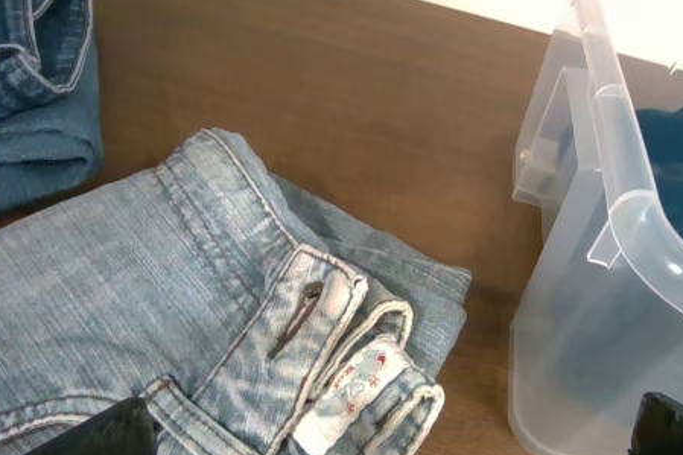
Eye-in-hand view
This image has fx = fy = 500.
Question: Please report the left/right offset of the light denim at (125, 299) from the gripper. Use cm.
Answer: Left 10.5 centimeters.

Question: Identify whether the end effector should move up or down in the wrist image to point at the jeans at (6, 149).
Answer: Up.

Question: remaining TCP advance to the container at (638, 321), in cm?
Answer: 5.2 centimeters.

Question: How far is the light denim at (125, 299) in front of your fingers, counting only the gripper's forward direction, in cm?
Answer: 9.1 centimeters.

Question: What is the forward (approach-axis) distance from the jaw tips to the jeans at (6, 149), in cm?
Answer: 16.0 centimeters.

